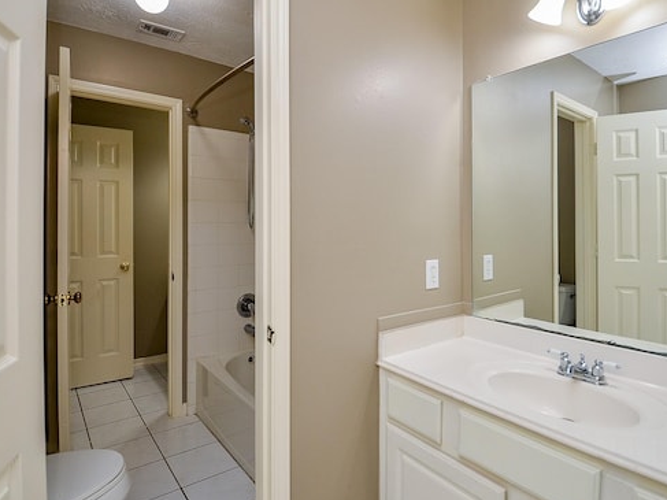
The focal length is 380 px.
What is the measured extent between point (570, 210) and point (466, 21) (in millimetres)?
963

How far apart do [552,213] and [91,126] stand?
3.41m

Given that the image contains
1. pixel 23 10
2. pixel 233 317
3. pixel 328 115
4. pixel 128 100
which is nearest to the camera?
pixel 23 10

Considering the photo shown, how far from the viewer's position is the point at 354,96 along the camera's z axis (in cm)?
137

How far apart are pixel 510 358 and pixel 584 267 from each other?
438 mm

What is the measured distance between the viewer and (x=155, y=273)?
380 cm

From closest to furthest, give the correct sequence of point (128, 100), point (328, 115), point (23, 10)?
point (23, 10) < point (328, 115) < point (128, 100)

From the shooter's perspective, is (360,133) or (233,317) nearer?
(360,133)

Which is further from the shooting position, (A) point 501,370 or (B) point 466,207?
(B) point 466,207

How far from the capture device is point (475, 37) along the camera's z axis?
1641mm

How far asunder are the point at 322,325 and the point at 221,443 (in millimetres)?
1554

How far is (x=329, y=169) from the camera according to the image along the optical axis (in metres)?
1.33

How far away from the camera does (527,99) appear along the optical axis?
1536 mm

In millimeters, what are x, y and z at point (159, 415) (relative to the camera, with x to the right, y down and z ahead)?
(-1211, 1152, 2756)

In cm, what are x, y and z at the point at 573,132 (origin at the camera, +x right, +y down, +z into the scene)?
(91, -45, 141)

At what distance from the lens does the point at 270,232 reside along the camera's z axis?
1.21 metres

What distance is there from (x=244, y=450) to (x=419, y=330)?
4.23 feet

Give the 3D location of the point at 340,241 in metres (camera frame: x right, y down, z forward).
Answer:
(0.03, -0.03, 1.37)

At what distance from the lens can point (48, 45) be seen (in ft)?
6.94

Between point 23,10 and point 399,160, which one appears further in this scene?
point 399,160

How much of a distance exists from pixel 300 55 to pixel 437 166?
0.74 m

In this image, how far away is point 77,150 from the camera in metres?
3.10

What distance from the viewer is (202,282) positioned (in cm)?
277
